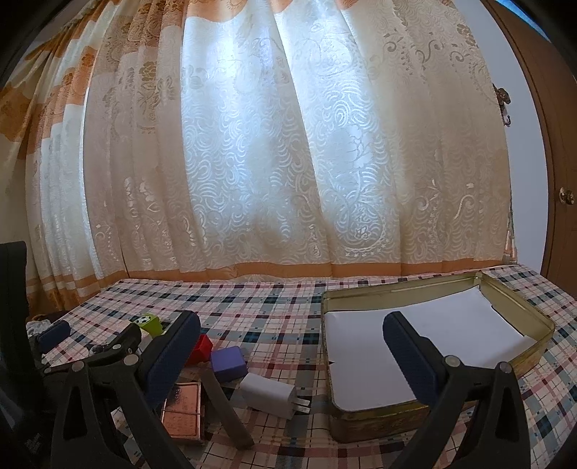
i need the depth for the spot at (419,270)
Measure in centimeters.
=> 41.8 cm, roughly.
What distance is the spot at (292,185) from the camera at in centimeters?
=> Approximately 39.6 cm.
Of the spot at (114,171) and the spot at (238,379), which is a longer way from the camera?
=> Farther: the spot at (114,171)
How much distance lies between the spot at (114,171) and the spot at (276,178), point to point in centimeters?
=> I get 47.7 cm.
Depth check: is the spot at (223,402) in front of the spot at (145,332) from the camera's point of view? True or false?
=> True.
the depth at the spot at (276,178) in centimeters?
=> It's about 40.6 cm away.
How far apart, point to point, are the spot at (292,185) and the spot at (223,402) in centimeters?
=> Somewhere around 35.5 cm.
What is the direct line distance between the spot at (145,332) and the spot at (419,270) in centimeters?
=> Roughly 50.9 cm.
